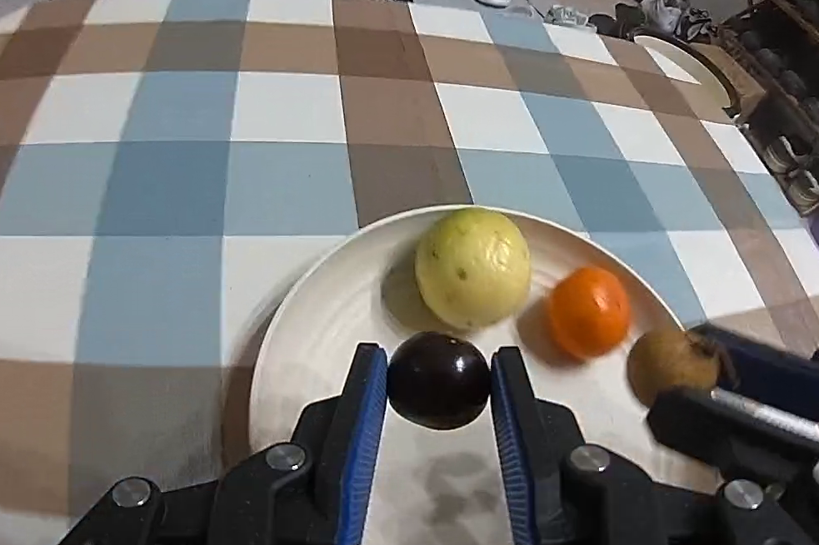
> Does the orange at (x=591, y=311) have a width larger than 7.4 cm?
No.
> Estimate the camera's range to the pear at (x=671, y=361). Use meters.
0.141 m.
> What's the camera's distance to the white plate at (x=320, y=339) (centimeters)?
20.5 cm.
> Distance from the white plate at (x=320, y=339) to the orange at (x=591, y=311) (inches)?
4.6 in.
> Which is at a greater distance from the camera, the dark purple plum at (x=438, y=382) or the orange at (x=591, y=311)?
The orange.
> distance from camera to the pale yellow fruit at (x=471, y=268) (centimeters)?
20.0 cm.
